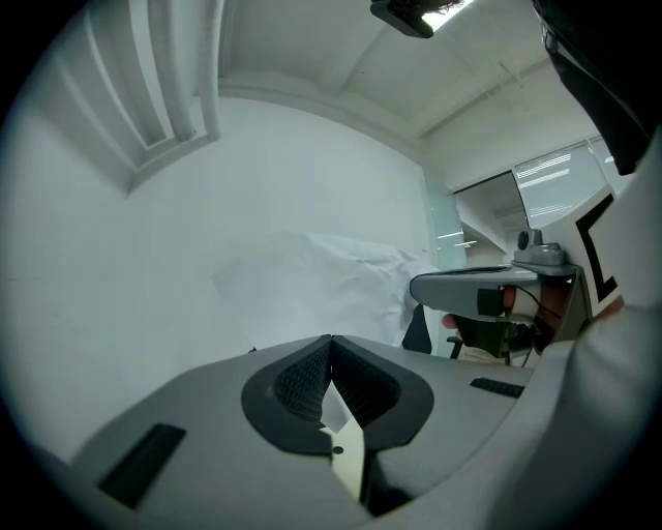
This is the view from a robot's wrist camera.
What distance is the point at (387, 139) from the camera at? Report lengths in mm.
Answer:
1738mm
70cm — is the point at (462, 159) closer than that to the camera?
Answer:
no
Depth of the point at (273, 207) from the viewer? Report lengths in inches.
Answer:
35in
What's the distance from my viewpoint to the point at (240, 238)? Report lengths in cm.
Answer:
78cm
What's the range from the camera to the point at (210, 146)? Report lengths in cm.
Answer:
73cm
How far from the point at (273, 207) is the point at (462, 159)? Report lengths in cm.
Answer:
281cm
